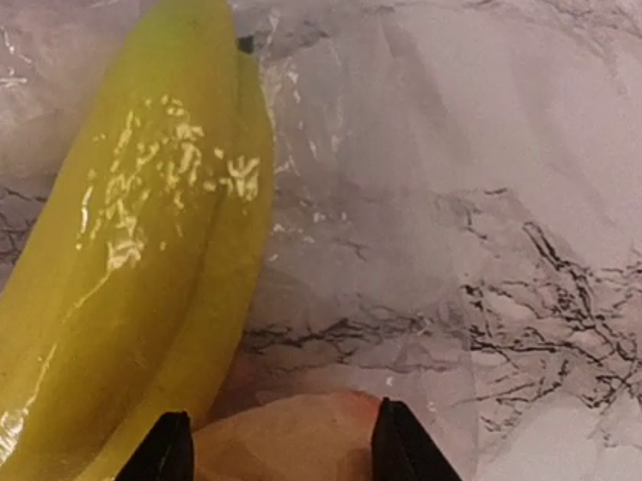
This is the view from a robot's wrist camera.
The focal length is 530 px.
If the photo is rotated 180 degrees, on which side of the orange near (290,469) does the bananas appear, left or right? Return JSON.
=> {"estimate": "right"}
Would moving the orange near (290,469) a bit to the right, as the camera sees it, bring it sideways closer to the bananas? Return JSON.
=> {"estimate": "no"}
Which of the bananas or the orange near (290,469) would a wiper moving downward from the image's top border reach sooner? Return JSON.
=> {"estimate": "the bananas"}
